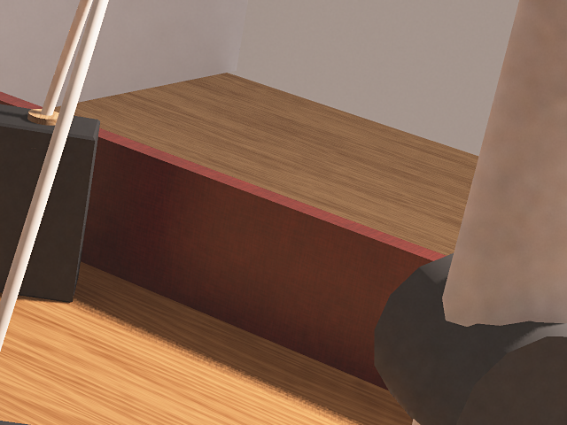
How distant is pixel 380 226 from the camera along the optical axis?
442.1 centimetres

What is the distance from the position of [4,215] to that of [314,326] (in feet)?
0.84

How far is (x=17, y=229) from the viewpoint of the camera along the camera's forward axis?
1246 mm

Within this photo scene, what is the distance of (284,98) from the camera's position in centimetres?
551.8

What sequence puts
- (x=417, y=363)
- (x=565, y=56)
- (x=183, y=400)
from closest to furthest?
(x=565, y=56) → (x=417, y=363) → (x=183, y=400)

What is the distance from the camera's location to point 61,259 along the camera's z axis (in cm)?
125.6

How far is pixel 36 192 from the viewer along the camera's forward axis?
991 millimetres

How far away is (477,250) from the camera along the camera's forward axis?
81.5 cm

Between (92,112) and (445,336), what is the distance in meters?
4.22

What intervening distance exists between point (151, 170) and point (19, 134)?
124mm

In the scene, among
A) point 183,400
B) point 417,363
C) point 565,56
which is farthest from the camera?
point 183,400

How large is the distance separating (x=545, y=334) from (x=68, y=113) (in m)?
0.36

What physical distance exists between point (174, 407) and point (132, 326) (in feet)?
0.44

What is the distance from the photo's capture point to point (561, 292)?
31.74 inches

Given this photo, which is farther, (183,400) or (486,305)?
(183,400)

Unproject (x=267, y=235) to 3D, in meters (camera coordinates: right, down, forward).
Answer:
(-0.013, 0.018, 1.249)

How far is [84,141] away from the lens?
1.22 m

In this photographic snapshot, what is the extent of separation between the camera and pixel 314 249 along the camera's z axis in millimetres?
1228

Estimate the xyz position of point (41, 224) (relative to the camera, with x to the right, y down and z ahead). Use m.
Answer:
(-0.189, 0.009, 1.245)

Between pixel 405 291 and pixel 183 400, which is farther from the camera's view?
pixel 183 400

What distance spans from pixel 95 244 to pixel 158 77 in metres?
4.06

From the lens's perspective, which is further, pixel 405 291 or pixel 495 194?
pixel 405 291

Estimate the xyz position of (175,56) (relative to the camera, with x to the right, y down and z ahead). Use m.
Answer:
(-0.365, -0.530, 5.416)
